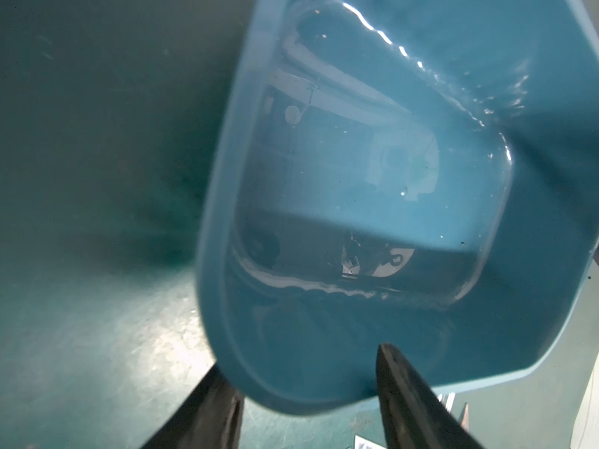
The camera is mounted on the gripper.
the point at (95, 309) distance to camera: 11 cm
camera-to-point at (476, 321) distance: 18 cm
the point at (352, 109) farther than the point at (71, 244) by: 3 cm
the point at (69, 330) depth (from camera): 11 cm
